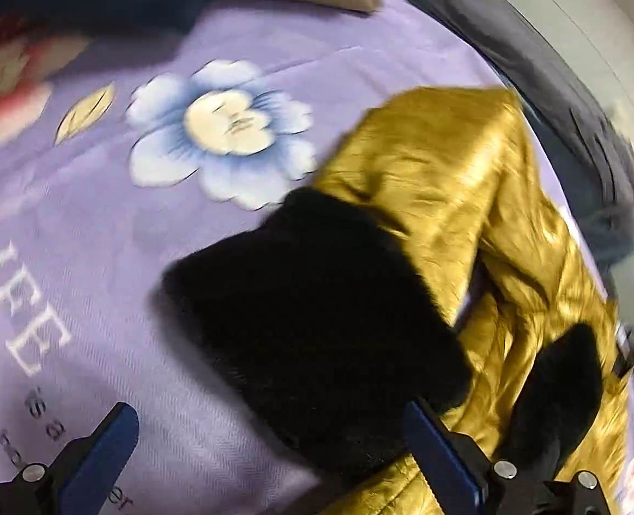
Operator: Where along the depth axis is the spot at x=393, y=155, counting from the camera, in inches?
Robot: About 6.8in from the camera.
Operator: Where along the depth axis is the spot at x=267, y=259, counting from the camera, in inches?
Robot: About 5.6in from the camera.
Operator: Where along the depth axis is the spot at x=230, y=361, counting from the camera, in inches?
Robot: About 5.3in from the camera.
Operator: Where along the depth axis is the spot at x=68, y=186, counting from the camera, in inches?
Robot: About 6.2in from the camera.
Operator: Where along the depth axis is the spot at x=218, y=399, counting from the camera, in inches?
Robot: About 6.3in from the camera.
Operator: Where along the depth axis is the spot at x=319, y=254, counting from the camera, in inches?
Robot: About 5.6in from the camera.
